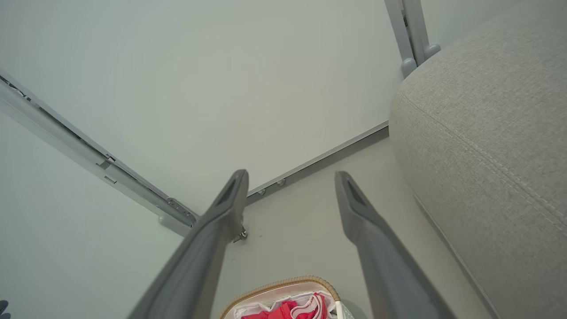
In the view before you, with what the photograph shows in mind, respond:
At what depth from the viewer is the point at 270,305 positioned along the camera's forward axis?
46.7 centimetres

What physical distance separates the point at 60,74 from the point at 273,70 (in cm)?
59.0

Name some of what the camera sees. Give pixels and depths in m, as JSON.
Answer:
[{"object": "basket", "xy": [284, 284], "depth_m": 0.436}]

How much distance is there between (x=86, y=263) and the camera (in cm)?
52.4

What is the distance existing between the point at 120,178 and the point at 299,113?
2.082 ft

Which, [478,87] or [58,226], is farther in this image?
[58,226]

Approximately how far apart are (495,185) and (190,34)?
0.646 metres

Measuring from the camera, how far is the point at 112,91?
0.609 meters

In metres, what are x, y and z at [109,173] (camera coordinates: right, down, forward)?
(-0.564, 0.047, 0.687)

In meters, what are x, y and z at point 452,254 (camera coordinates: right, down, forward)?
(0.347, 0.197, 0.432)

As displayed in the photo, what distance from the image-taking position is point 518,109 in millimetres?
201

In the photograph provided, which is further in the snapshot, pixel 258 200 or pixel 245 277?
pixel 258 200

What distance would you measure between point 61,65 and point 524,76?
0.933 metres

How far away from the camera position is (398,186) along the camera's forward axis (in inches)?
23.98

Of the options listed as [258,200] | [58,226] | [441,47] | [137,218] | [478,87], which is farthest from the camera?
[258,200]

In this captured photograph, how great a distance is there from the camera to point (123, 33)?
522mm

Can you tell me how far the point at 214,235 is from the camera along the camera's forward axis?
0.074m

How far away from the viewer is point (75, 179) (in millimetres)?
586
